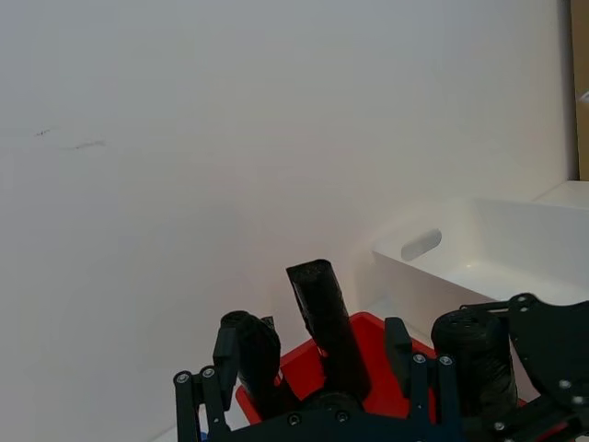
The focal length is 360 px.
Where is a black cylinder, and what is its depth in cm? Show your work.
Pixel: (314, 280)
Edge pixels: (307, 262), (350, 394)
Size in the image = √((350 − 307)² + (394 − 262)²) = 139 px
Physical size ≈ 15.0 cm
Distance from the camera = focal length × physical size / size in the image = 360 × 15.0 / 139 = 38.8 cm
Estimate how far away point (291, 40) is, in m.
0.455
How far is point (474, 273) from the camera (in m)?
0.562
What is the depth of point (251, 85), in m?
0.441
